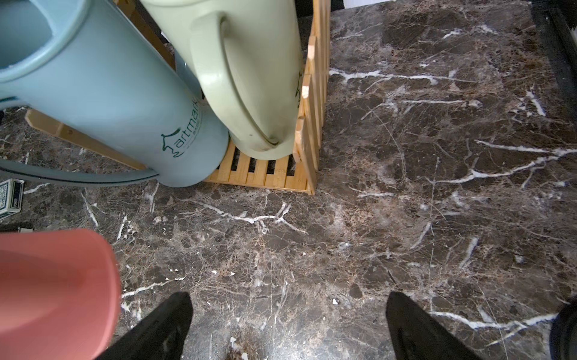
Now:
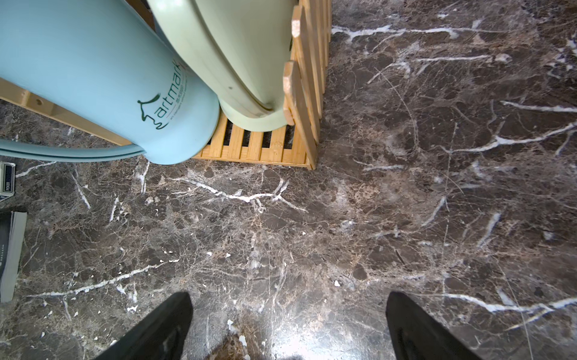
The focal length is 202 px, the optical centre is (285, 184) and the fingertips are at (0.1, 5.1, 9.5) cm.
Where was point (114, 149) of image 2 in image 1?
[130, 174]
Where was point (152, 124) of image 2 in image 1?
[171, 153]
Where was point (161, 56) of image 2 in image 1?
[183, 96]
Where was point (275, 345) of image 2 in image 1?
out of view
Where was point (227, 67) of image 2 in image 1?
[249, 120]
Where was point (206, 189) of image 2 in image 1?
[213, 210]
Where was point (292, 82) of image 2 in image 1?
[302, 134]
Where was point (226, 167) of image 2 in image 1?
[232, 190]
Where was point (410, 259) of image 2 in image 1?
[400, 279]
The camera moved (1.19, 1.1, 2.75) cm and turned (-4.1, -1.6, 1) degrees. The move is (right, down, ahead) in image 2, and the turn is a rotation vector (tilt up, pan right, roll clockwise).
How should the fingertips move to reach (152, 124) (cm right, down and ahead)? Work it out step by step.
Match in image 1: (171, 153)
Lens distortion: small
Corrected for the turn = (171, 153) rotated by (4.1, 1.6, -1) degrees = (176, 141)
Parallax in x = 176 − 152 = 24 px
Pixels from centre = 176 − 285 = -109 px
Depth = (focal length × move right − pixels from centre × move ahead) ÷ parallax = (202 × 1.19 − (-109) × 2.75) ÷ 24 = (240.38 − (-299.75)) ÷ 24 = 540.13 ÷ 24 = 22.5 cm
Right of the camera ≈ -14.8 cm
Down from the camera ≈ -6.3 cm
From the fingertips = (right, down, depth) − fingertips = (-14.8, -6.3, 22.5) − (0.1, 5.1, 9.5) = (-14.9, -11.4, 13.0) cm
Between the fingers? no
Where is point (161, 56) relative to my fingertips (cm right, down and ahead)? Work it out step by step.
Match in image 1: (183, 96)
Lens distortion: small
Corrected for the turn = (183, 96) rotated by (4.1, 1.6, -1) degrees = (185, 81)
Parallax in y = 81 − 56 = 25 px
Pixels from centre = 81 − 184 = -103 px
Depth = (focal length × move down − pixels from centre × move ahead) ÷ parallax = (202 × 1.1 − (-103) × 2.75) ÷ 25 = (222.2 − (-283.25)) ÷ 25 = 505.45 ÷ 25 = 20.2 cm
Right of the camera ≈ -12.4 cm
Down from the camera ≈ -12.0 cm
From the fingertips = (right, down, depth) − fingertips = (-12.4, -12.0, 20.2) − (0.1, 5.1, 9.5) = (-12.5, -17.1, 10.7) cm
Between the fingers? no
